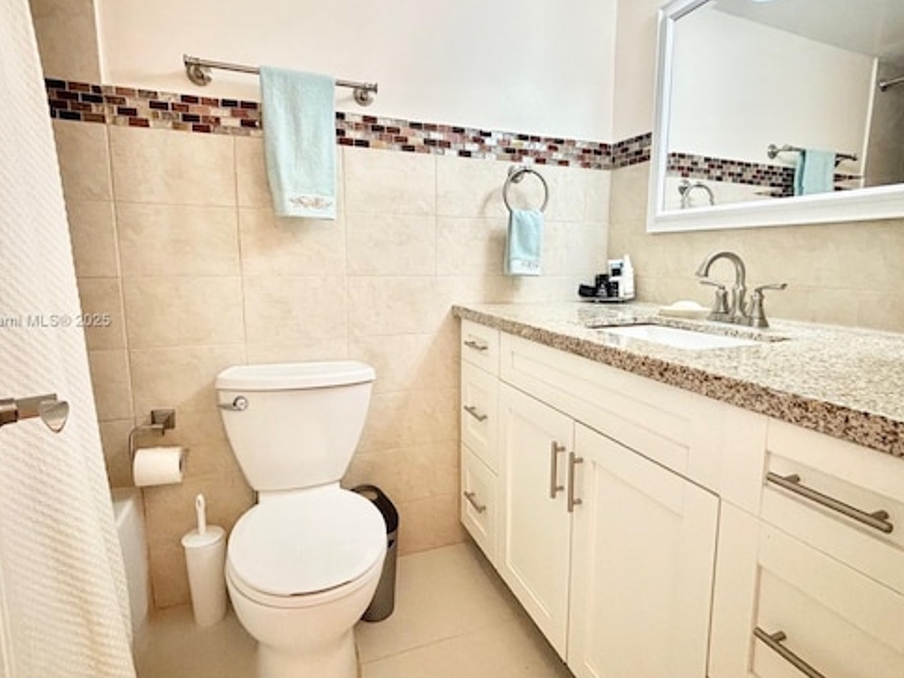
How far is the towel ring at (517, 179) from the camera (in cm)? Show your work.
Opposite edges: (502, 189), (550, 189)
Actual size: about 17.3 cm
Apparent size = 550 - 502 = 48 px
Focal length: about 480 px
Depth = focal length * actual size / apparent size = 480 * 17.3 / 48 = 173.0 cm
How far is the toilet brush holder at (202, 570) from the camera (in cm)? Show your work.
Opposite edges: (207, 525), (211, 626)
Actual size: about 29.6 cm
Apparent size = sqrt((211 - 207)^2 + (626 - 525)^2) = 101 px
Depth = focal length * actual size / apparent size = 480 * 29.6 / 101 = 140.7 cm
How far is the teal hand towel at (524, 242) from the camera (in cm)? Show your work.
Opposite edges: (526, 209), (522, 276)
Actual size: about 23.1 cm
Apparent size = sqrt((526 - 522)^2 + (276 - 209)^2) = 67 px
Depth = focal length * actual size / apparent size = 480 * 23.1 / 67 = 165.5 cm
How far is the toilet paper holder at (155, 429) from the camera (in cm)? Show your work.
Opposite edges: (128, 446), (174, 410)
Actual size: about 17.2 cm
Apparent size = sqrt((174 - 128)^2 + (446 - 410)^2) = 58 px
Depth = focal length * actual size / apparent size = 480 * 17.2 / 58 = 142.3 cm
